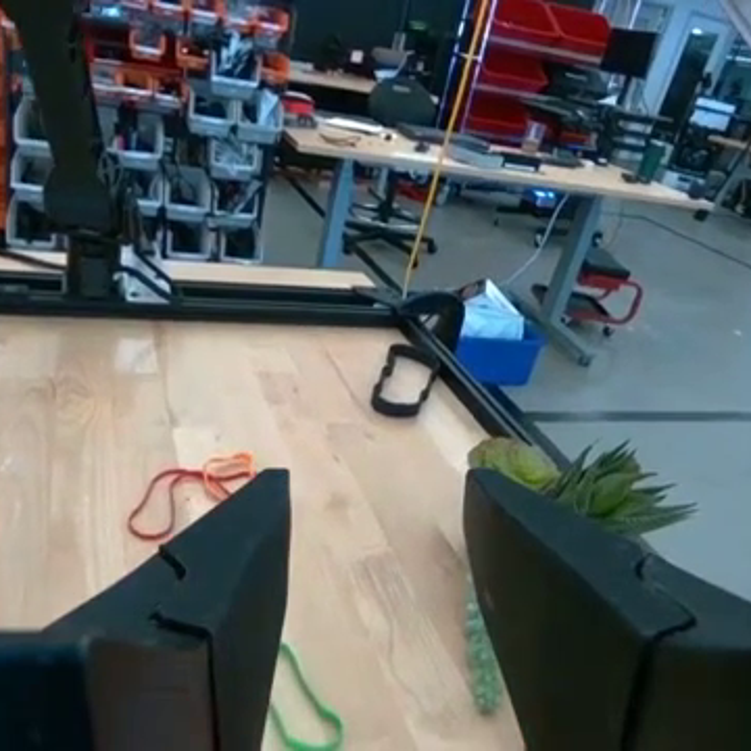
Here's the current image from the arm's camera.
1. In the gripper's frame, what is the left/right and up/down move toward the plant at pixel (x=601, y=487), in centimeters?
Shift 17.1 centimeters to the right and 15.6 centimeters down.
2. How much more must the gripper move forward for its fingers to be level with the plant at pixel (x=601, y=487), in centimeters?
27.5 centimeters from the fingertips.
